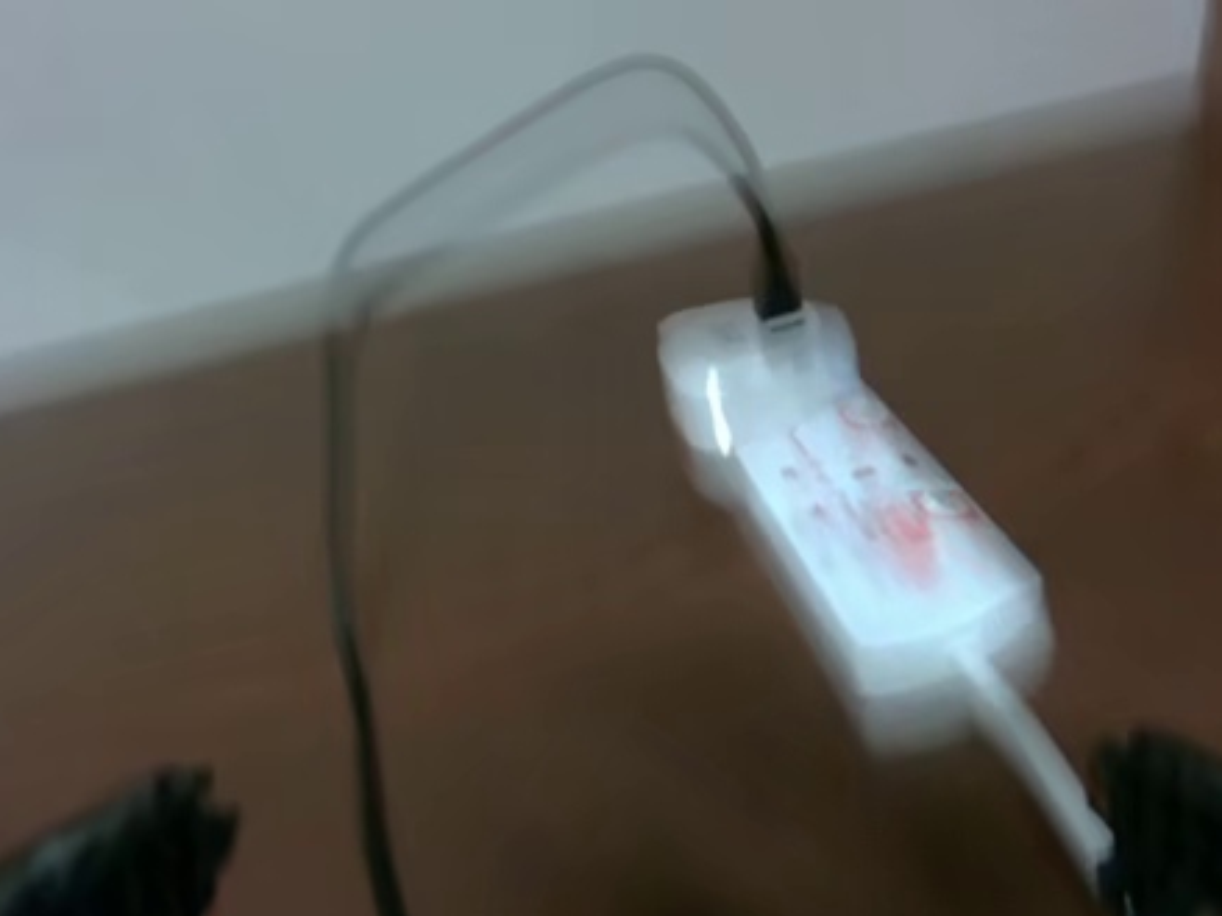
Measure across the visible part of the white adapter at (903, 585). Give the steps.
Actual size ≈ 21.3 cm
Edge pixels: (718, 304), (1092, 871)
Size in the image = √((1092 − 718)² + (871 − 304)²) = 679 px
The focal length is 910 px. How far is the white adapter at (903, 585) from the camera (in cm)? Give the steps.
Depth = focal length × actual size / size in the image = 910 × 21.3 / 679 = 28.5 cm
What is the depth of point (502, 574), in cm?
32.3
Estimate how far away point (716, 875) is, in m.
0.226
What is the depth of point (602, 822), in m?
0.242
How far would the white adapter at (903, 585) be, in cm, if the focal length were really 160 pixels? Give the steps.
Depth = focal length × actual size / size in the image = 160 × 21.3 / 679 = 5.0 cm
